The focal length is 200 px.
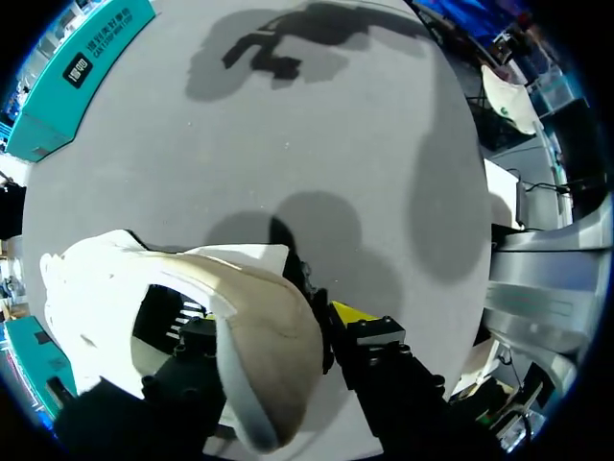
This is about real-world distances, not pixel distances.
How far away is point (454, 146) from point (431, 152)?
0.046m

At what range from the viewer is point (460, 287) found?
0.531 ft

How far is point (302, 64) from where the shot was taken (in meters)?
0.165

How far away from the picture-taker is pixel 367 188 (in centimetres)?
16.1

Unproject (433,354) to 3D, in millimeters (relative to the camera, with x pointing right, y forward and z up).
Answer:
(146, 156, -137)

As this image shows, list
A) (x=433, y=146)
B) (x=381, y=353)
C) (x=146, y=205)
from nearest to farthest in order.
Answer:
(x=381, y=353) → (x=146, y=205) → (x=433, y=146)

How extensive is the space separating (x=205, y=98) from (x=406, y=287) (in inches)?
10.36

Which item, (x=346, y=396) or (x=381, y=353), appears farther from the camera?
(x=346, y=396)

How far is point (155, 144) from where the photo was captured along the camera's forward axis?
151mm

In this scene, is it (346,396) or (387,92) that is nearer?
(346,396)

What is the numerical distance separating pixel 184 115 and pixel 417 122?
241 mm

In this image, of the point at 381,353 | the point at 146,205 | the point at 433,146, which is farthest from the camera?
the point at 433,146

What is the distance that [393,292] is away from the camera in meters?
0.157

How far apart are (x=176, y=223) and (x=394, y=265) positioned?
0.189 metres

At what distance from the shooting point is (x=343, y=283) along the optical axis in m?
0.155

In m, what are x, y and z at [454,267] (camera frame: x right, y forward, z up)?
(0.158, 0.163, -0.039)

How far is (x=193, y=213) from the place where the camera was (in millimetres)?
150

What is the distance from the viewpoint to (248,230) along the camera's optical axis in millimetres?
153

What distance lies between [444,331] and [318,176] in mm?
209

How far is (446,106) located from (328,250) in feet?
0.801

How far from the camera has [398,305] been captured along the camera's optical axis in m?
0.157

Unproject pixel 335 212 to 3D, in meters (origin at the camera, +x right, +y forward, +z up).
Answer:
(0.027, 0.158, 0.013)
